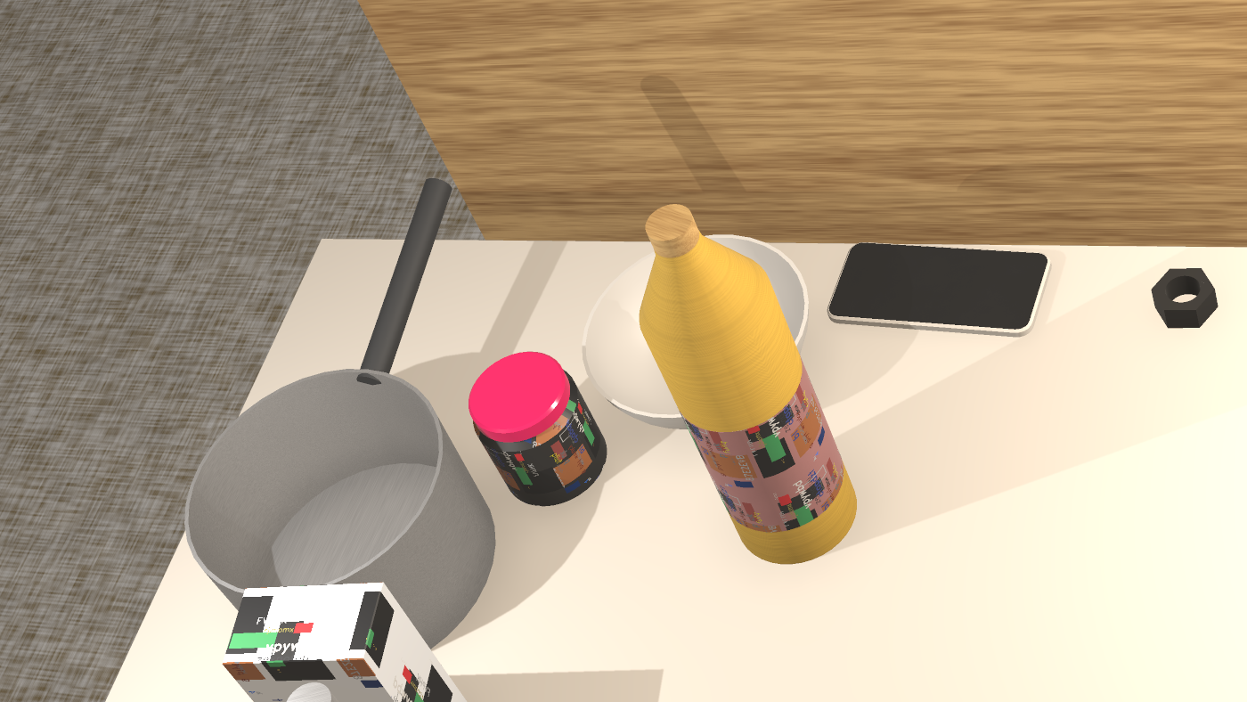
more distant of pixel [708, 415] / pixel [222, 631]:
pixel [222, 631]
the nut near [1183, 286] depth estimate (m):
1.61
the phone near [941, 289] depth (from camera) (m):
1.68
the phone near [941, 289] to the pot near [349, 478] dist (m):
0.48
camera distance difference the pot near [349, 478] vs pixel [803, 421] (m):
0.27
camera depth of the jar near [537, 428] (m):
1.61
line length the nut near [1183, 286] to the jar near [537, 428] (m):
0.47
